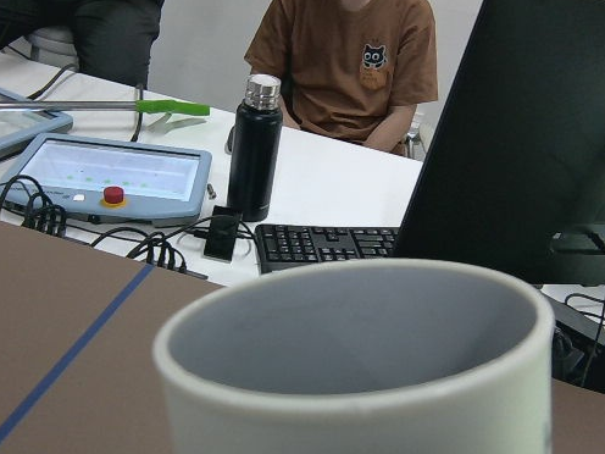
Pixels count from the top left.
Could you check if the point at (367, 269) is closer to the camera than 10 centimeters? no
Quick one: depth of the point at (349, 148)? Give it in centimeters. Looks like 121.4 centimeters.
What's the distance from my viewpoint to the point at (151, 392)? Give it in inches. Depth: 19.1 inches.
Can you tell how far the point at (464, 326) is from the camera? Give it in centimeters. The point at (464, 326) sits about 16.7 centimeters away.
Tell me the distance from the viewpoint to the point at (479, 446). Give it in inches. The camera is 4.6 inches from the point at (479, 446).
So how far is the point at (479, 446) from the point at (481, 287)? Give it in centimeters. Approximately 5.5 centimeters.
